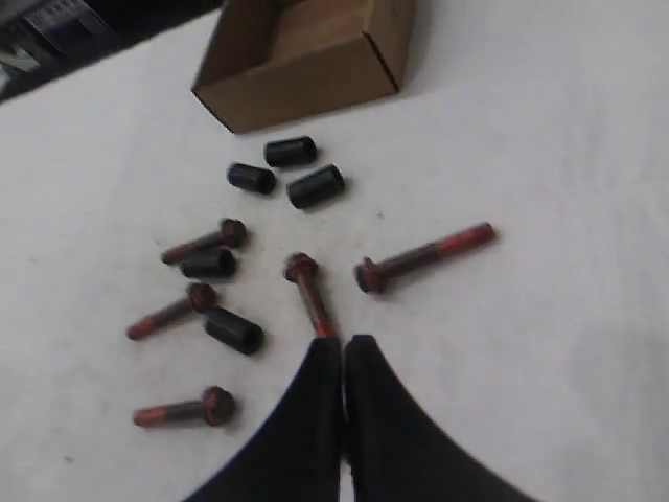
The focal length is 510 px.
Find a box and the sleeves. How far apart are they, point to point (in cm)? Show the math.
Box: pixel (298, 90), depth ≈ 36.4 cm
Sleeves: pixel (314, 185), depth ≈ 32.7 cm
Difference in the image plane ≈ 7.2 cm
Depth difference = 36.4 − 32.7 = 3.7 cm
Straight-line distance = √(difference in the image plane² + depth difference²) = √(7.2² + 3.7²) = 8.1 cm
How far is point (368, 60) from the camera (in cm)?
33.3
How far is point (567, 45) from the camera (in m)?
0.311
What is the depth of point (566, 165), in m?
0.269
